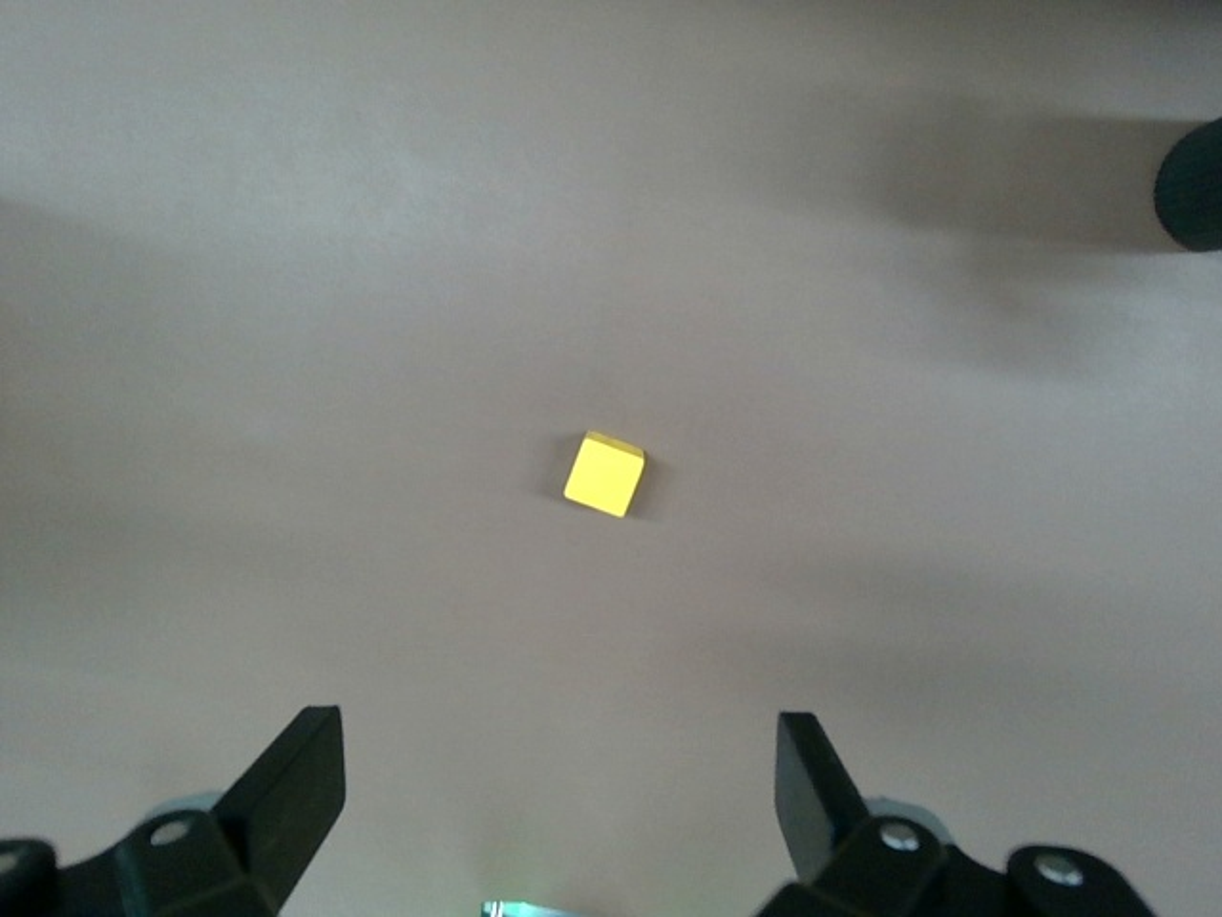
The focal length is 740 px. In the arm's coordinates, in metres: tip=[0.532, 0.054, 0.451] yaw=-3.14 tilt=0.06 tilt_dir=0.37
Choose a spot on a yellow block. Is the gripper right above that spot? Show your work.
Yellow block: pixel (608, 467)
Going straight down, the gripper lands at: (626, 466)
Gap right in the image ≈ -0.015 m
Gap up in the image ≈ 0.000 m
Image right, in the arm's axes = (cos(yaw), sin(yaw)) = (cos(-3.14), sin(-3.14)) = (-1.000, -0.002)
Image up, in the arm's axes = (-sin(yaw), cos(yaw)) = (0.002, -1.000)
Move = gap right · image right + gap up · image up = -0.015 · (-1.000, -0.002) + 0.000 · (0.002, -1.000) = (0.015, 0.000) m
New position = tip + move = (0.532, 0.054) + (0.015, 0.000) = (0.547, 0.054) m
Length of the move = √(0.015² + 0.000²) = 0.015 m
Lined up (within 0.02 m)? 0.015 < 0.02, so yes
